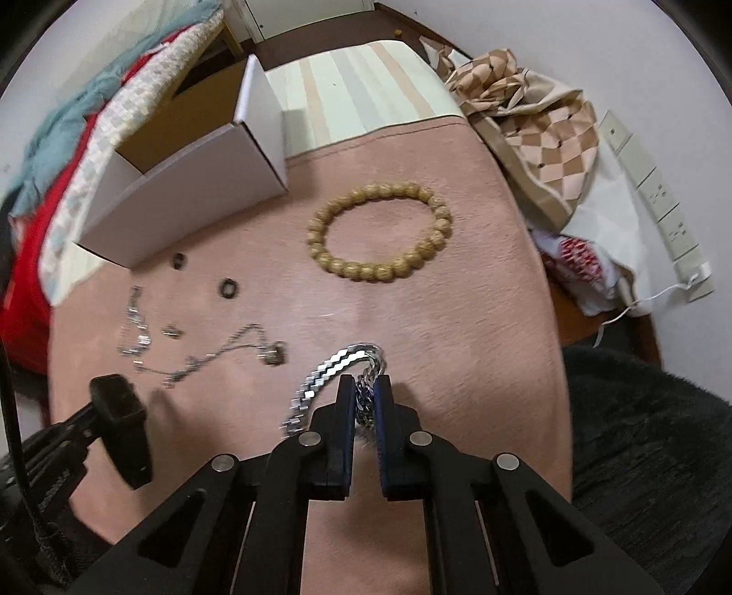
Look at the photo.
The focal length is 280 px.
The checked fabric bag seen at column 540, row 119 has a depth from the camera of 422 mm.
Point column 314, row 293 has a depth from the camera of 160 mm.
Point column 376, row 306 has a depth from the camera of 152 mm.
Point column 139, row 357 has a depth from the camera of 173 mm.
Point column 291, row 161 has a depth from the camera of 192 mm.
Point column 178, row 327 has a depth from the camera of 172 mm.
